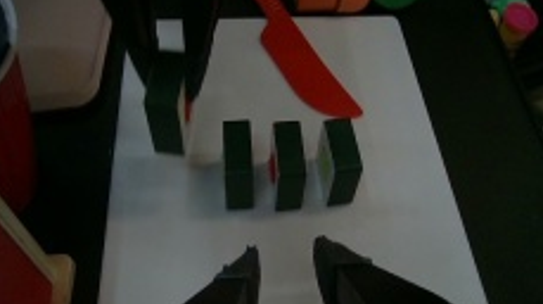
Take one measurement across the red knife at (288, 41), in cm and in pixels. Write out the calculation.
Real size ≈ 3.7 cm
Edges: (268, 56), (302, 31)
Size in the image = √((302 - 268)² + (56 - 31)²) = 42 px
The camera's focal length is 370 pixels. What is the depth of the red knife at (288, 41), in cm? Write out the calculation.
Depth = focal length × real size / size in the image = 370 × 3.7 / 42 = 32.6 cm
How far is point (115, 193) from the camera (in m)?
0.254
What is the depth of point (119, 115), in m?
0.283
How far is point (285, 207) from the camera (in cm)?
25.1
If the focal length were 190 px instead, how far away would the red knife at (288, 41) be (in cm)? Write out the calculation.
Depth = focal length × real size / size in the image = 190 × 3.7 / 42 = 16.7 cm
